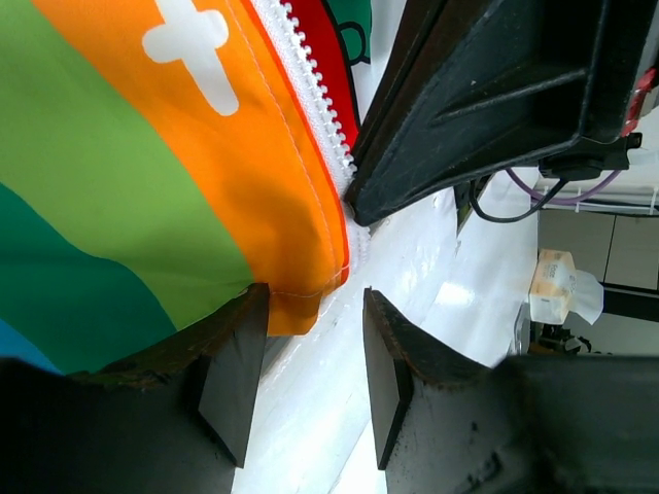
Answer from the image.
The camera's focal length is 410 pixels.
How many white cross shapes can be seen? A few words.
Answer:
Just one
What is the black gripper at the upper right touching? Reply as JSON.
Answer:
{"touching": "colorful fabric item, at its zipper edge"}
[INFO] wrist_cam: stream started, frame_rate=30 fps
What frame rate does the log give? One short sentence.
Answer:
The log gives a frame rate of 30 fps.
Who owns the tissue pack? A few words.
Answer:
Can't tell from the photo
